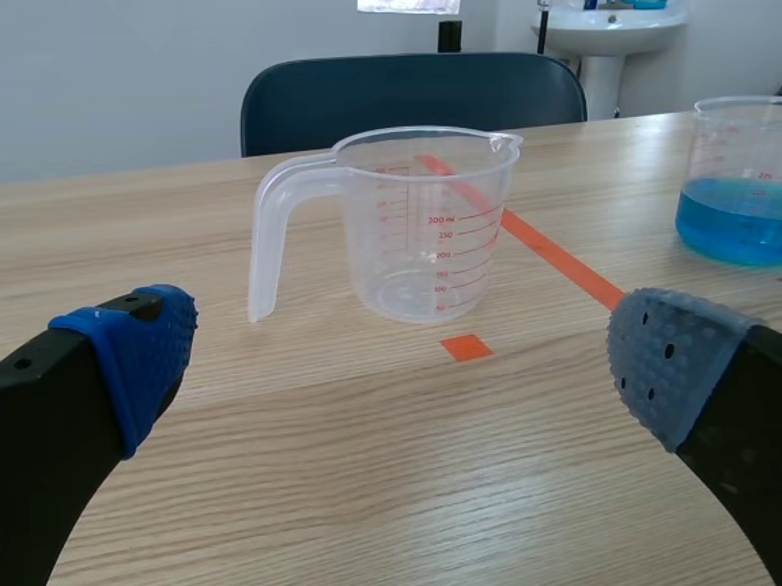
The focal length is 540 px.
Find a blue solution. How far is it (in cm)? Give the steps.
Position in the image: (729, 219)
Edges: (728, 180), (728, 260)
Size in the image = 260 - 180 = 80 px
True size ≈ 5.0 cm
Distance from the camera = focal length × true size / size in the image = 540 × 5.0 / 80 = 33.8 cm
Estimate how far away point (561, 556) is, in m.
0.177
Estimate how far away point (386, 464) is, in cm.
21.4
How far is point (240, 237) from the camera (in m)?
0.410
